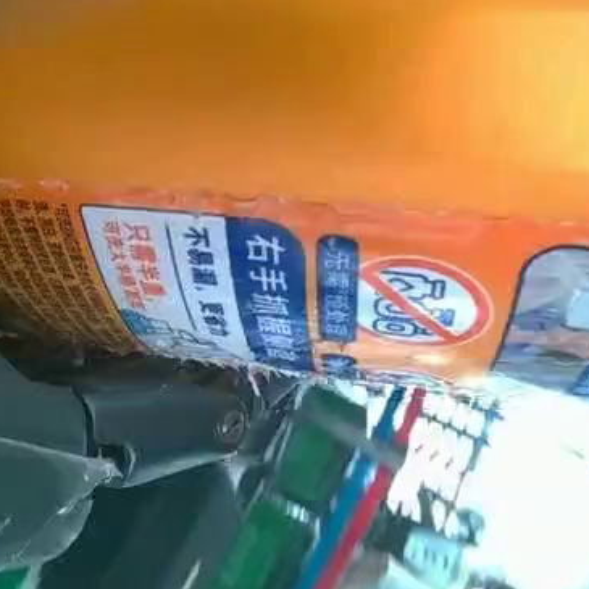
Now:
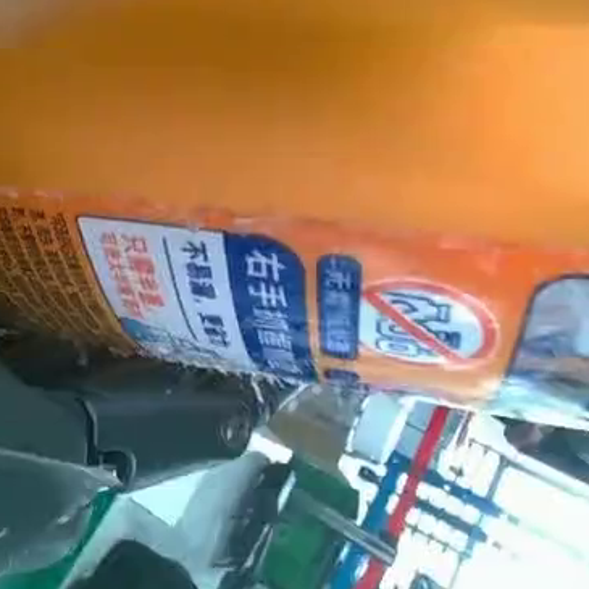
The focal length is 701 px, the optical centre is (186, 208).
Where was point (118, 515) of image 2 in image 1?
hidden
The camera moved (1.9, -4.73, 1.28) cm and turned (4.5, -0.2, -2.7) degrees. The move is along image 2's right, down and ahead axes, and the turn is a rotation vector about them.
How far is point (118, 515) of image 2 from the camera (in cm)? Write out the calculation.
In image 1: hidden, so can't triangulate
Depth by eye ~ 71.2 cm
